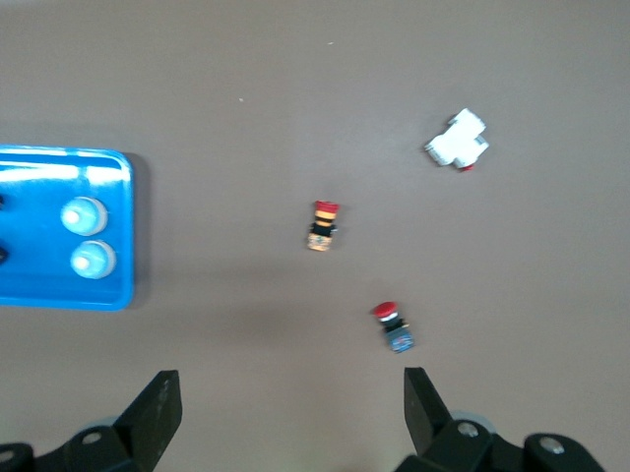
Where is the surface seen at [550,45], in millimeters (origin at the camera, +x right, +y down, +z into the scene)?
(361, -297, 583)

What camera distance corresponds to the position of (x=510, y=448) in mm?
103

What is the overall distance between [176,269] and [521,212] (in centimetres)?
57.6

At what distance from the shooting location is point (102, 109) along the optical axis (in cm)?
62.1

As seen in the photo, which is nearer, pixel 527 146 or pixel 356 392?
pixel 527 146

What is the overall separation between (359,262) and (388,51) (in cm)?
33.7

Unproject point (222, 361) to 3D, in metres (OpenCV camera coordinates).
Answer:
(-0.163, 0.215, 0.658)

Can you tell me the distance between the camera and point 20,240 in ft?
2.124

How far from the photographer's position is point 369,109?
1.982ft

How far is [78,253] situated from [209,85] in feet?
1.123

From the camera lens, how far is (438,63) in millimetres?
593

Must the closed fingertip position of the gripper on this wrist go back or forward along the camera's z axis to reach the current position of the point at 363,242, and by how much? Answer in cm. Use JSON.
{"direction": "forward", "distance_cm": 46.3}

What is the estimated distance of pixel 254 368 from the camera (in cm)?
65.7

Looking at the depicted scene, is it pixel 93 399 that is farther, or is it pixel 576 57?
pixel 93 399

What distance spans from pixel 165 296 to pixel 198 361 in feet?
0.415

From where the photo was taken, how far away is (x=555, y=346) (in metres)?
0.633

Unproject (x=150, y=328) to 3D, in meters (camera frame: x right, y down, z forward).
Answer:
(-0.290, 0.159, 0.657)

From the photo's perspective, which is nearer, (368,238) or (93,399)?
(368,238)

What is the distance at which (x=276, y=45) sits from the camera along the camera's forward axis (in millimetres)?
600

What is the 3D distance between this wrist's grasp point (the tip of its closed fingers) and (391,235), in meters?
0.483

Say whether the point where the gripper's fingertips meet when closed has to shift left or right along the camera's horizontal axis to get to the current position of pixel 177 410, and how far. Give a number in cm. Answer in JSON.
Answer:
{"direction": "left", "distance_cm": 4.3}

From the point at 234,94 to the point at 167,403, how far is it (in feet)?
1.838

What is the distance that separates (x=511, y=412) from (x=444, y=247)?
1.024 ft

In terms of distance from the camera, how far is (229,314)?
649 millimetres

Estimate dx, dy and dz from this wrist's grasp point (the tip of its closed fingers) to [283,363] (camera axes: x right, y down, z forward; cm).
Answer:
(-4.7, 15.7, 49.0)
